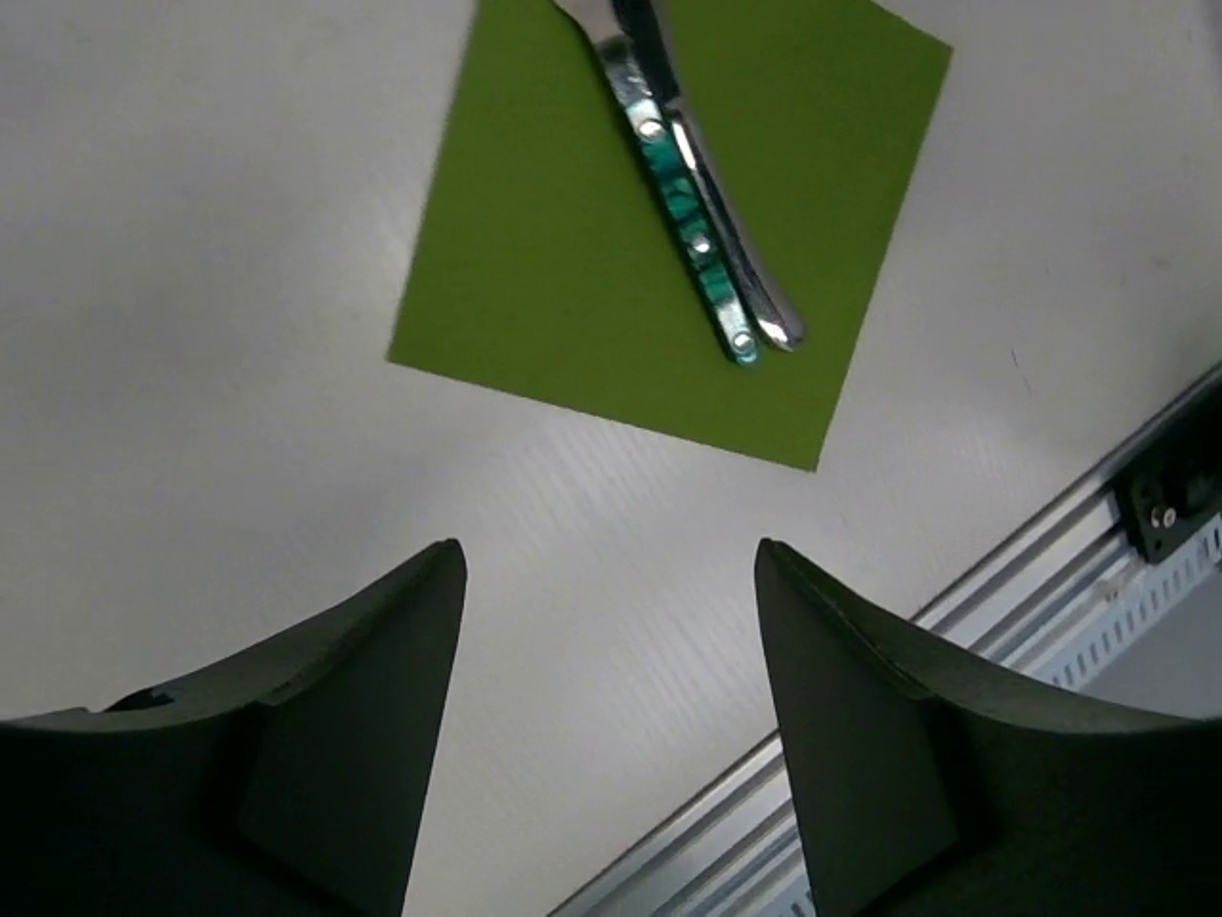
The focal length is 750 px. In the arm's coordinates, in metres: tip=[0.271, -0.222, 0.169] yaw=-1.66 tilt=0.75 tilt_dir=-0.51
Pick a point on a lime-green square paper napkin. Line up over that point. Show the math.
Lime-green square paper napkin: at (548, 295)
Spot straight below the gripper: (471, 436)
Gap right in the picture ≈ 0.032 m
Gap up in the picture ≈ 0.053 m
Picture right, in the arm's axes = (cos(yaw), sin(yaw)) = (cos(-1.66), sin(-1.66)) = (-0.089, -0.996)
Picture up, in the arm's axes = (-sin(yaw), cos(yaw)) = (0.996, -0.089)
Move = gap right * picture right + gap up * picture up = 0.032 * (-0.089, -0.996) + 0.053 * (0.996, -0.089) = (0.050, -0.037) m
New position = tip + move = (0.271, -0.222) + (0.050, -0.037) = (0.321, -0.259) m
Length of the move = sqrt(0.050^2 + (-0.037)^2) = 0.062 m
Lined up before the move (within 0.02 m)? 0.062 >= 0.02, so no
